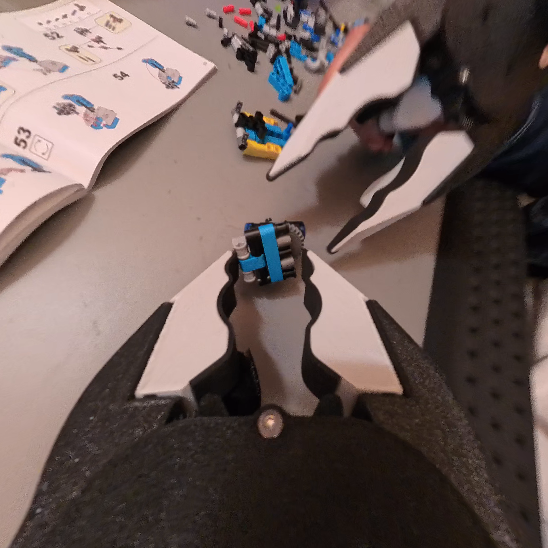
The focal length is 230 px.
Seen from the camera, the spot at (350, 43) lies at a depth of 14.5 centimeters.
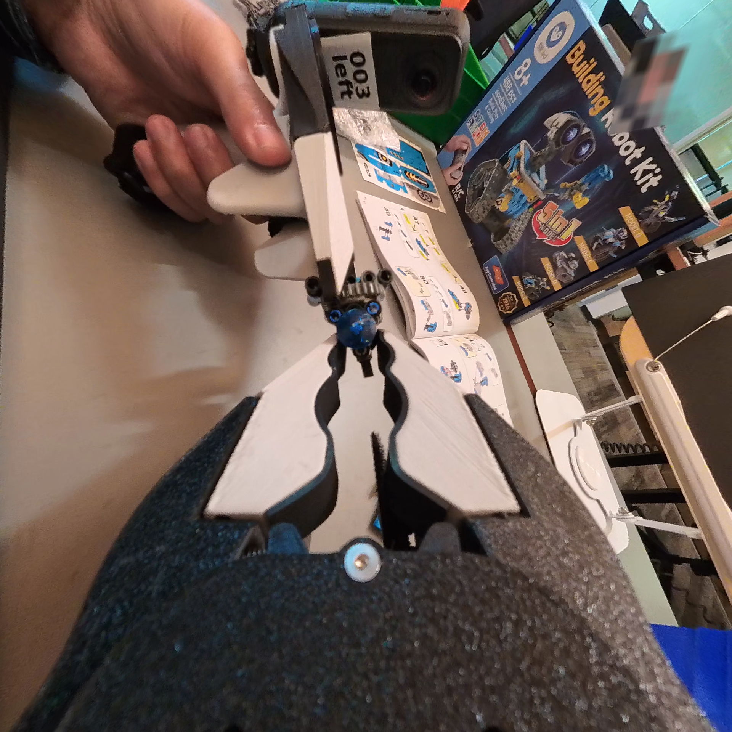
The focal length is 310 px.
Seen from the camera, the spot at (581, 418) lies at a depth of 47.4 centimeters.
